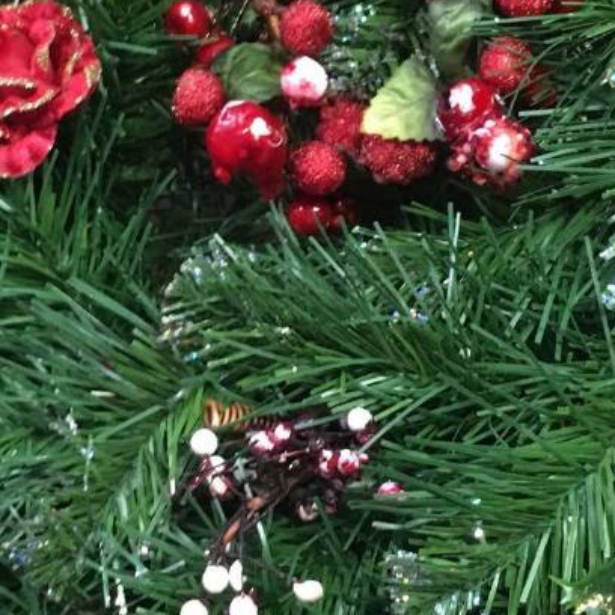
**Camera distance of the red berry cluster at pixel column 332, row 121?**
Roughly 827 mm

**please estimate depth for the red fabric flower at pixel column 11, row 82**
Roughly 784 mm

